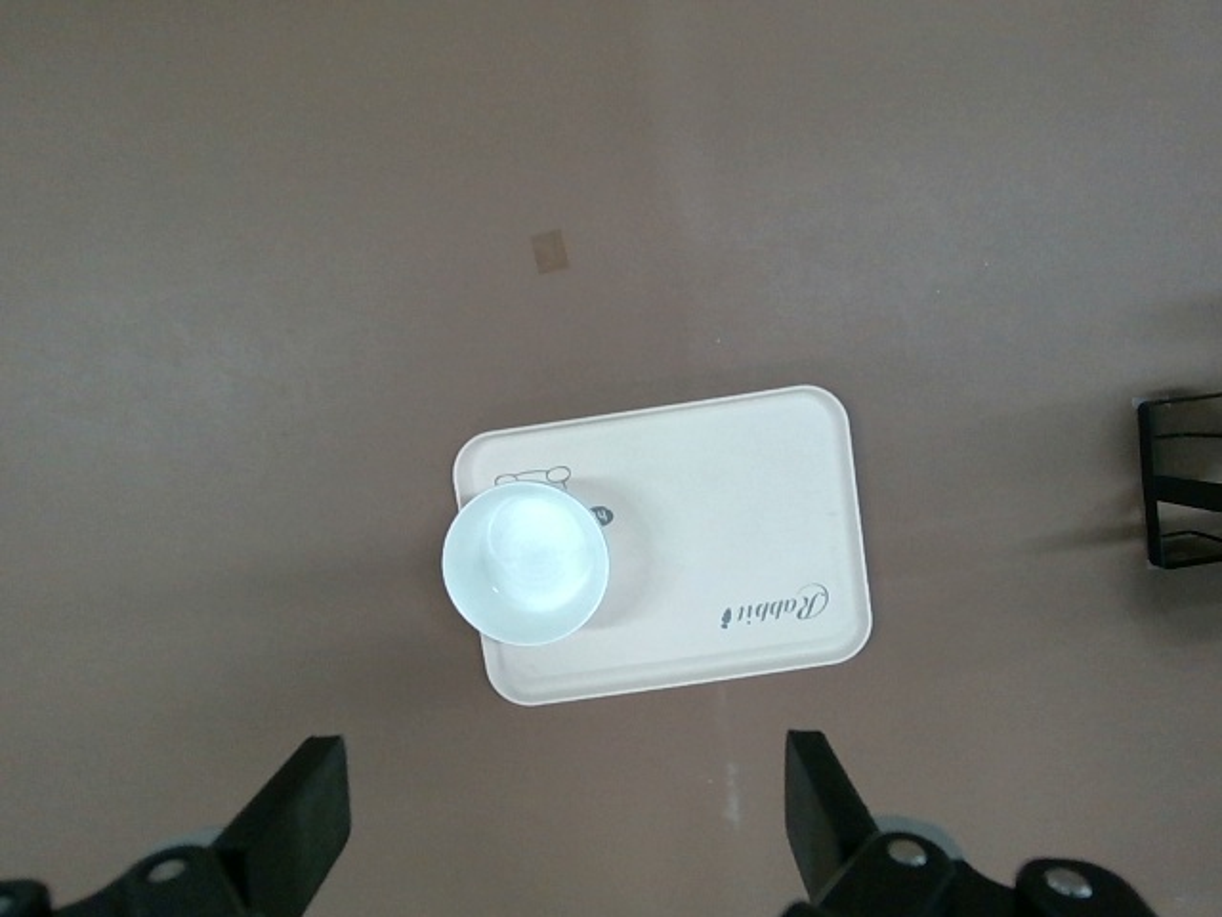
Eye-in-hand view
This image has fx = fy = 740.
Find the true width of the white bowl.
118 mm
